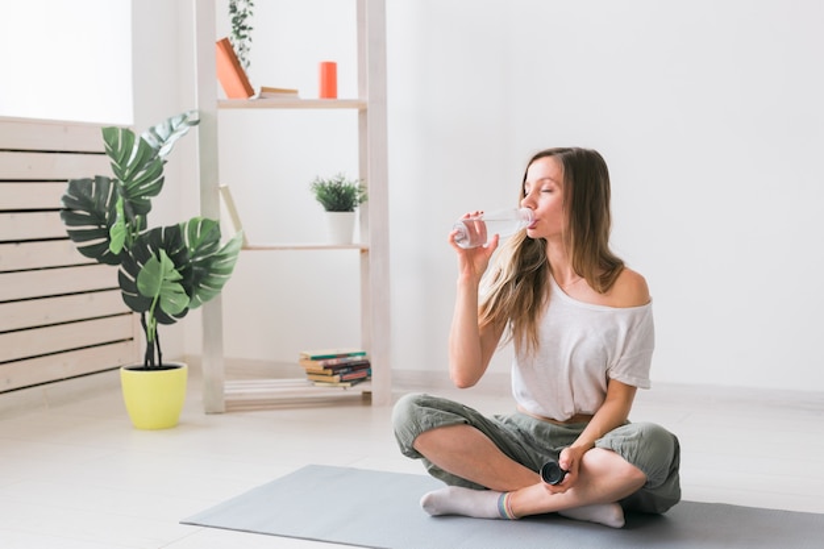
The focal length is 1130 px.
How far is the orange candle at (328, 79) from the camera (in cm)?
362.9
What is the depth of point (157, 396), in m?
3.29
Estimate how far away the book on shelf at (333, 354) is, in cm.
372.5
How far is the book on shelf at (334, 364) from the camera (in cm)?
368.8
